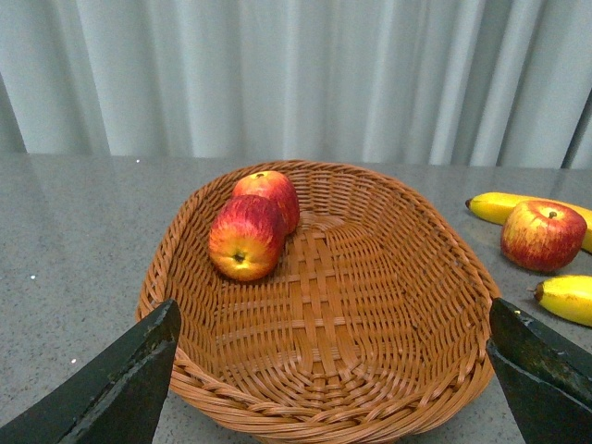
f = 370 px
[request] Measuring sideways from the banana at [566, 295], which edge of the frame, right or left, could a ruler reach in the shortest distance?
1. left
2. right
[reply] 2
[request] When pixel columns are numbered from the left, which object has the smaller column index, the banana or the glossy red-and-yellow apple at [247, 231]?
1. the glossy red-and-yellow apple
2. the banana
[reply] 1
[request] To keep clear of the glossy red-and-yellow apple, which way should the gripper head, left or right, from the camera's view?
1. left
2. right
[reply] 2
